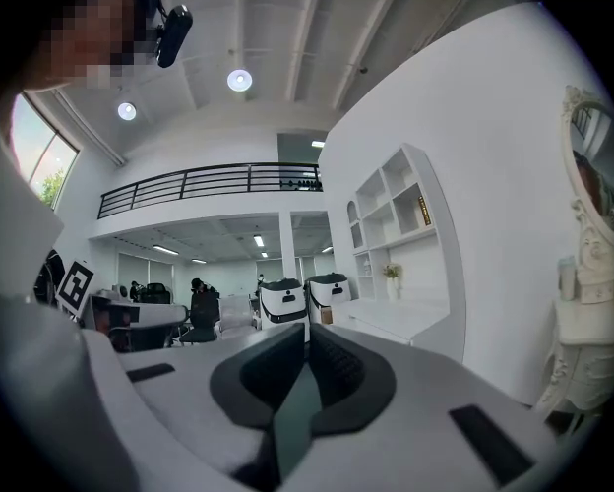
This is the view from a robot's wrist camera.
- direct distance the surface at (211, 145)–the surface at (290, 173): 2.40 m
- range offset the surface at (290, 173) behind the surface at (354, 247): 1.69 m
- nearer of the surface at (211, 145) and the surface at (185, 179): The surface at (185, 179)
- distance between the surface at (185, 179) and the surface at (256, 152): 1.86 m
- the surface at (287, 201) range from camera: 2.90 m
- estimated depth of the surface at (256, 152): 3.37 m
